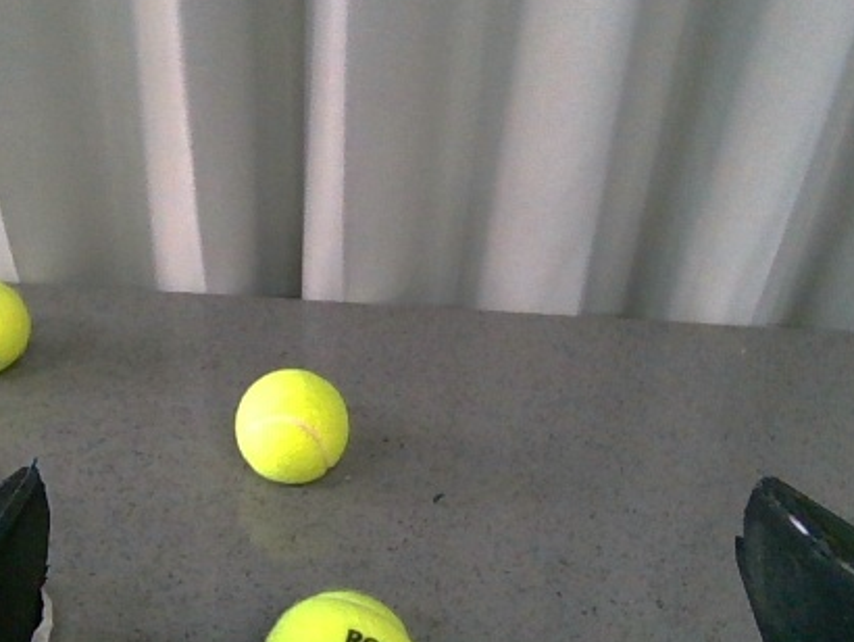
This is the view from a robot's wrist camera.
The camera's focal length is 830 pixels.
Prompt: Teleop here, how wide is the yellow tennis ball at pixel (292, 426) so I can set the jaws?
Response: 6.6 centimeters

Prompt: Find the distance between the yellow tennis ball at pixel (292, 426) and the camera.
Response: 47.4 centimeters

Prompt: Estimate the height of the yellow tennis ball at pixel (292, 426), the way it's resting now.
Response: 6.4 centimeters

